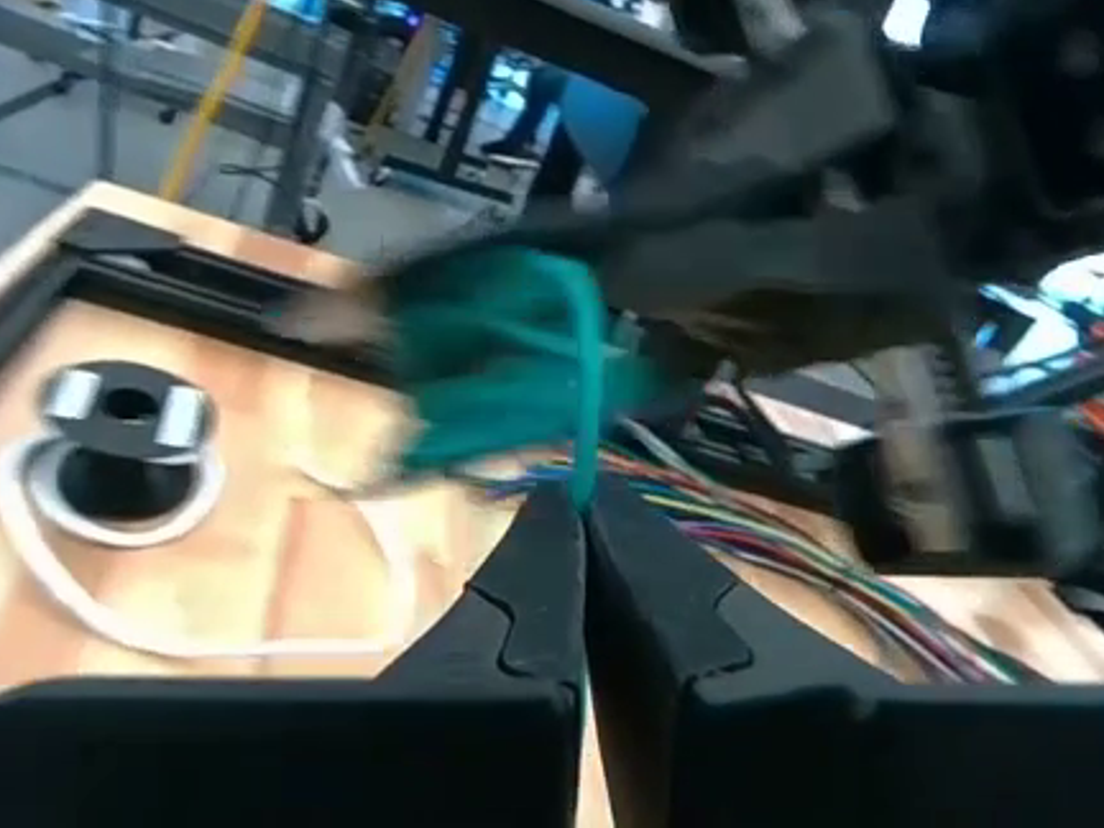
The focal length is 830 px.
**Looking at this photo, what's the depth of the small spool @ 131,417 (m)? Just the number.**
0.345

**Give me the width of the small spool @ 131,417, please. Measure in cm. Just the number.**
5.2

